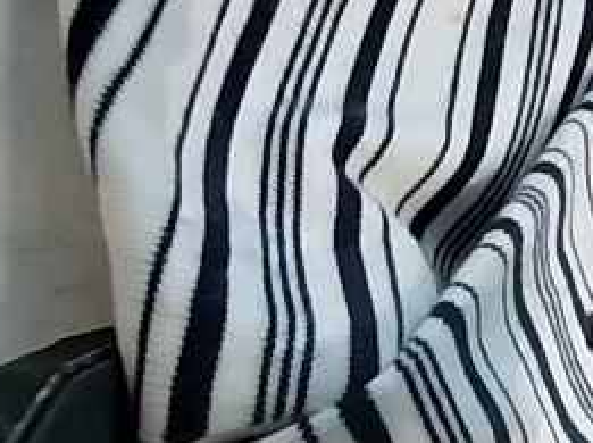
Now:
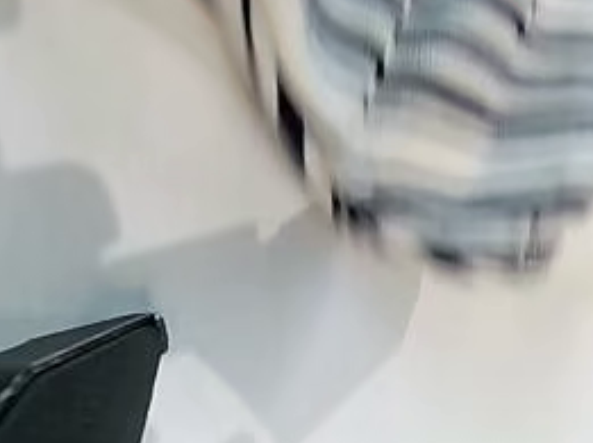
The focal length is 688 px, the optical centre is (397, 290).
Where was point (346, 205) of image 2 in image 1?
moved
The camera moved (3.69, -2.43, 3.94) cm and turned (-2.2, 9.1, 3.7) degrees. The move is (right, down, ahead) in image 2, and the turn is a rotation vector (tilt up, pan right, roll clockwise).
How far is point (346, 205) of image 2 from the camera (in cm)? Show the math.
Same point in image 1: it moved, so can't triangulate
Estimated depth ≈ 12.5 cm
